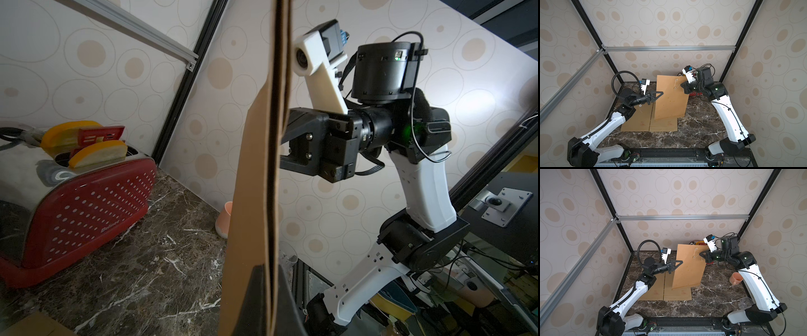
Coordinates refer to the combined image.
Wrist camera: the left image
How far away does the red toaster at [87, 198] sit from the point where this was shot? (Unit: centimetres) Looks like 32.7 centimeters.
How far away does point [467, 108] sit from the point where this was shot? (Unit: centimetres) Looks like 59.2 centimeters.
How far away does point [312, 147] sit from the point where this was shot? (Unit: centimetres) Looks like 20.9 centimeters.
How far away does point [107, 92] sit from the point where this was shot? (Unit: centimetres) Looks like 51.5 centimeters.
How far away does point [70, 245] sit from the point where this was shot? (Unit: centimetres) Looks like 34.5 centimeters.
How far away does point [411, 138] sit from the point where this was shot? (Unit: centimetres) Looks like 24.6 centimeters.
